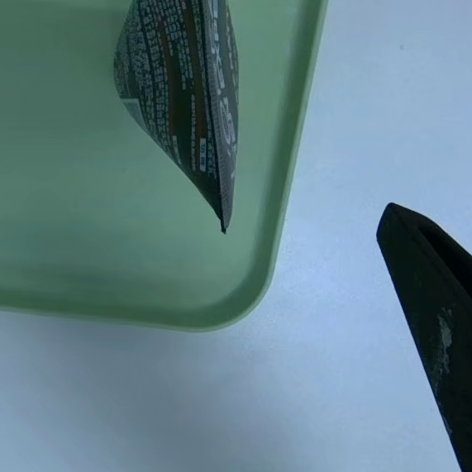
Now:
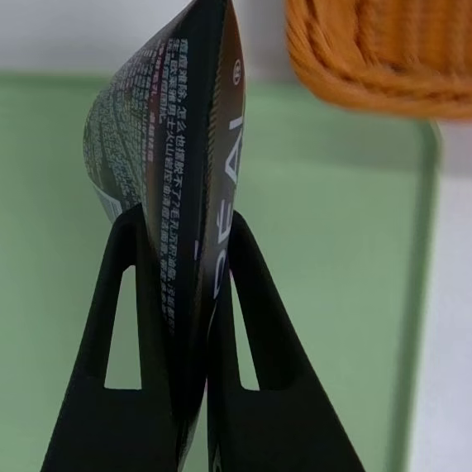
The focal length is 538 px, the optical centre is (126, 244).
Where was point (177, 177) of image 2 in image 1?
moved
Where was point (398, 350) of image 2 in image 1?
[291, 56]
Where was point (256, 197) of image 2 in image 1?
out of view
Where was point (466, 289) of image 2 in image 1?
out of view
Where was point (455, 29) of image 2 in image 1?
out of view
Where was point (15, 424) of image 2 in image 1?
out of view
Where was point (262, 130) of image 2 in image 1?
out of view
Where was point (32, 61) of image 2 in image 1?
out of view
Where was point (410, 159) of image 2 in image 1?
out of view
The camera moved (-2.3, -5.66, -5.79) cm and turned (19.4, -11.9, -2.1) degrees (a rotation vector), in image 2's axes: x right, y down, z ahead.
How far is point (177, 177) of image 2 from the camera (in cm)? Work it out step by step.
Match in image 1: it moved, so can't triangulate
Depth by eye: about 8.9 cm
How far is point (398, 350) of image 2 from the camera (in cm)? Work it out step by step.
Match in image 1: (291, 56)
Lens distortion: small
With the camera's turn undone = (291, 56) rotated by (-19.4, 11.9, 2.1) degrees = (414, 246)
Disparity in y = 246 - 350 = -104 px
Pixels from centre = 246 - 244 = 2 px
Depth = (focal length * move down - pixels from centre * move ahead) / disparity = (538 * (-5.66) - 2 * (-5.79)) / (-104) = (-3045.08 - (-11.58)) / (-104) = -3033.5 / (-104) = 29.2 cm
